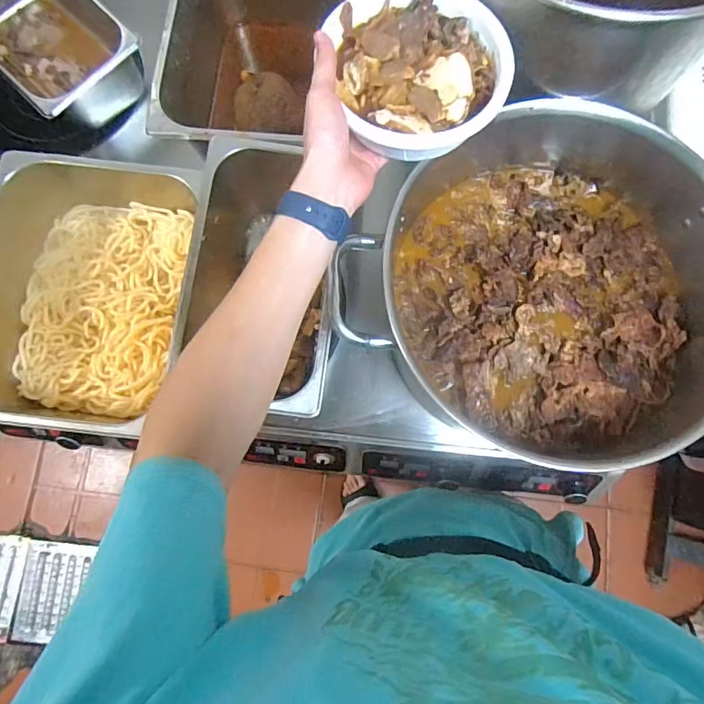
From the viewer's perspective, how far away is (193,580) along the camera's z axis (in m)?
0.296

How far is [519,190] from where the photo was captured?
22.12 inches

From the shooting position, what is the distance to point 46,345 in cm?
62.6

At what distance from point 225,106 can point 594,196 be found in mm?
572

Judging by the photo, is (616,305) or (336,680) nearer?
(336,680)

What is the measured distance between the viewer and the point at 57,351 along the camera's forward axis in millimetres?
627

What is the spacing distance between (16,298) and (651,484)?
5.243 ft

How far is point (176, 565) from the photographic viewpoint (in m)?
0.291

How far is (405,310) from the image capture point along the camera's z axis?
0.538 metres

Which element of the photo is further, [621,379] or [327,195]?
[621,379]

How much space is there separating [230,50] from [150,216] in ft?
1.046

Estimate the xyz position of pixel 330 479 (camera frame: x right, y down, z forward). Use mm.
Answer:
(-61, 392, 1447)

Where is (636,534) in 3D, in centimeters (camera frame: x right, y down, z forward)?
(86.5, 55.0, 136.7)

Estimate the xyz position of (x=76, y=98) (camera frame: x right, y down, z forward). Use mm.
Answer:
(-388, -360, 680)

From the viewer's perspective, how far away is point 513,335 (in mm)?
520

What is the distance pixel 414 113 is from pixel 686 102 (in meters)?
0.491

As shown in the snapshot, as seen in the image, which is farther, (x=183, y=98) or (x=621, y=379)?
(x=183, y=98)

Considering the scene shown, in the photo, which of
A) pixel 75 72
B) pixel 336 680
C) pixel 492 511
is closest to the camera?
pixel 336 680

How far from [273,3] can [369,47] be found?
39.6 cm

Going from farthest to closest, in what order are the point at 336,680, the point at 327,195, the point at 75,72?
1. the point at 75,72
2. the point at 327,195
3. the point at 336,680

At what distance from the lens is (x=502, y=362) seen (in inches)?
20.40

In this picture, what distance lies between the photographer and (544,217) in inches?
21.79

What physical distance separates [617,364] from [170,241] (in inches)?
22.85
